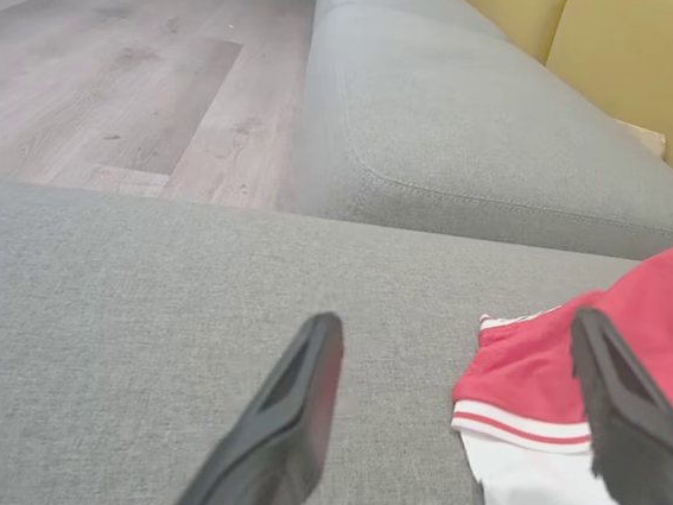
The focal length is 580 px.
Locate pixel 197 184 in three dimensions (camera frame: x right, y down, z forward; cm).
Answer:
(-27.5, -13.7, 126.9)

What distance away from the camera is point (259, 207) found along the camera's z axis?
123.2 centimetres

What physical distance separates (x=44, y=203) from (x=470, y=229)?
397 millimetres

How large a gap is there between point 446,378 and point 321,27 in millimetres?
1341

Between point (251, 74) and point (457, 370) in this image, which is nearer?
point (457, 370)

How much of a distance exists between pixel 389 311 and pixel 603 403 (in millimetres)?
246

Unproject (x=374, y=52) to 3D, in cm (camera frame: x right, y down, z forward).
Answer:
(6.8, -34.2, 101.6)

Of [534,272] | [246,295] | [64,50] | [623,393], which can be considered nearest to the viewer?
[623,393]

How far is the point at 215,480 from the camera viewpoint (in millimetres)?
73

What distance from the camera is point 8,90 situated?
4.962 ft

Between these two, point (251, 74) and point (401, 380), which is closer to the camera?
point (401, 380)

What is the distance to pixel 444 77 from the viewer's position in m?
0.907

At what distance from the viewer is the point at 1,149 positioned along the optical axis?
125.6 centimetres

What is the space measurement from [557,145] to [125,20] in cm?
197.3

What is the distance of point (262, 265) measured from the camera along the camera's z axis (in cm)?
35.5

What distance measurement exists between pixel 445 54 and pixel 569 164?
0.446 meters

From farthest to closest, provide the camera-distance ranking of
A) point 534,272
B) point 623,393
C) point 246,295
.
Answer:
1. point 534,272
2. point 246,295
3. point 623,393

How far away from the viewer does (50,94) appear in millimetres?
1539

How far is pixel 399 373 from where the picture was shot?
27.9 cm

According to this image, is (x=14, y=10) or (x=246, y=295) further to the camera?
(x=14, y=10)

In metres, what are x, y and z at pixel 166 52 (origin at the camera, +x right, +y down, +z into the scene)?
(-0.531, -0.638, 2.021)

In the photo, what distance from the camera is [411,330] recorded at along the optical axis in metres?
0.312

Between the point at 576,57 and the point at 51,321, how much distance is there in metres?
1.416
